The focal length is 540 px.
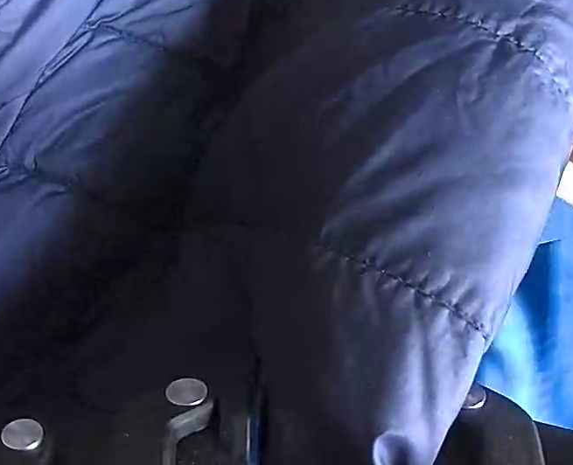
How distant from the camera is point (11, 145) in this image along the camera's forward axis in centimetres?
16.2

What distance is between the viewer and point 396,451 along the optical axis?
75 millimetres

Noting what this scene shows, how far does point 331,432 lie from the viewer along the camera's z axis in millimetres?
78

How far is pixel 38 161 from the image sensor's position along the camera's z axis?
0.162 m

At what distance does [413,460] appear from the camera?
7.6cm
